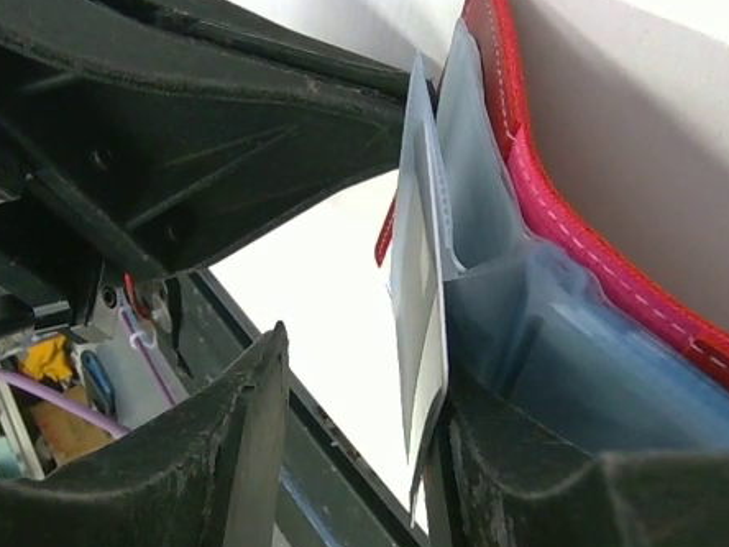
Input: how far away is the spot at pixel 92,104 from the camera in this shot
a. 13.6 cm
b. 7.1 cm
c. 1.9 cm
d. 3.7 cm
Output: a
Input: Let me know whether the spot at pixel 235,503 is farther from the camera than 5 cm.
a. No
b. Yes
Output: b
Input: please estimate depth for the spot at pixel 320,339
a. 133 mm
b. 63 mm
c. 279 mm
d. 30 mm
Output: c
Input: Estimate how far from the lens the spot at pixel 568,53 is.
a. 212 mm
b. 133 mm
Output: b
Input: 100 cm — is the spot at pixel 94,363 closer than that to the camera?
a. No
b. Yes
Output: b
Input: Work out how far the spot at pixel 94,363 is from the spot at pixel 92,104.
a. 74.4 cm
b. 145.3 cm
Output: a
